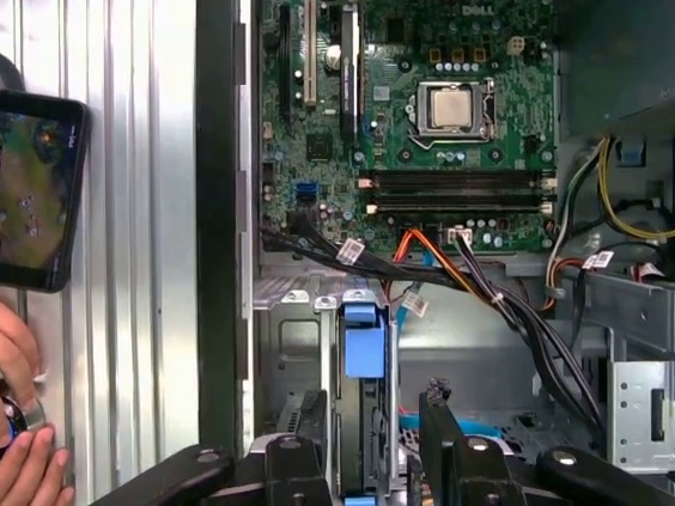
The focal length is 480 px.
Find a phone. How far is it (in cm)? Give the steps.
Pixel: (28, 209)
Opposite edges: (17, 286), (43, 97)
Apparent size = sqrt((43 - 17)^2 + (286 - 97)^2) = 191 px
True size: about 16.4 cm
Depth = focal length * true size / apparent size = 480 * 16.4 / 191 = 41.2 cm
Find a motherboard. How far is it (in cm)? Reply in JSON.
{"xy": [408, 74], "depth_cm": 39.4}
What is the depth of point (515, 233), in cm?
39.5
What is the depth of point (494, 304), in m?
0.34
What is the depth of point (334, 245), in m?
0.33
